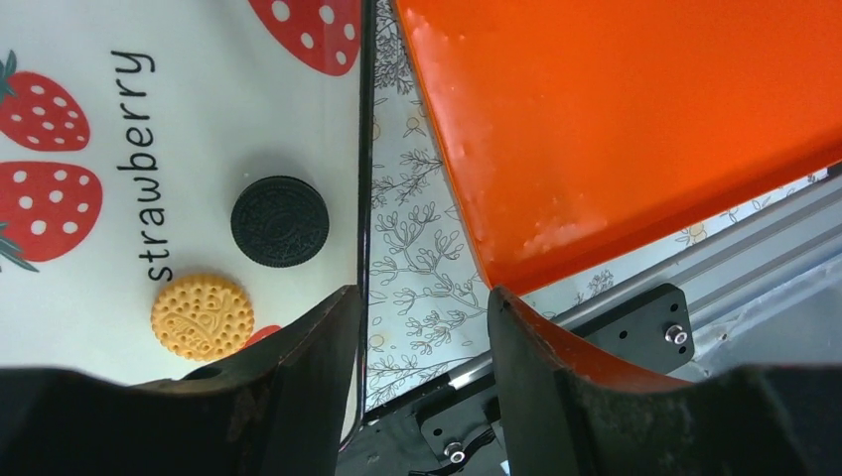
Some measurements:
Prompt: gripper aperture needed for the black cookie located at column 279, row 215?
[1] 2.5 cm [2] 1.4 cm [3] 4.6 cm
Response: [3]

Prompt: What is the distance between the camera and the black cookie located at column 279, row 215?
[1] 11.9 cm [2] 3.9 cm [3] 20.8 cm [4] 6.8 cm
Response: [3]

